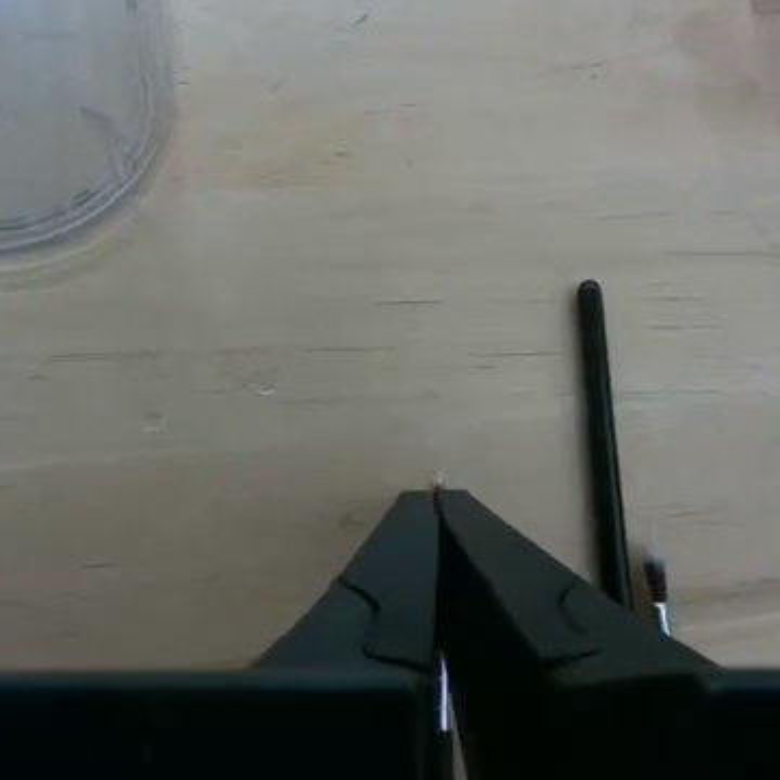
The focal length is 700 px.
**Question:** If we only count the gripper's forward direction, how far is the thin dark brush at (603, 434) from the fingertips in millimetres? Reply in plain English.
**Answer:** Roughly 7 millimeters ahead of the tips.

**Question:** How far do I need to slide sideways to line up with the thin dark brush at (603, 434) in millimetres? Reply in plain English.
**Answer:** That's 27 millimeters right.

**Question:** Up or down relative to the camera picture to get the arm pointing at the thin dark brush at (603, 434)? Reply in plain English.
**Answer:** Up in the wrist-cam view.

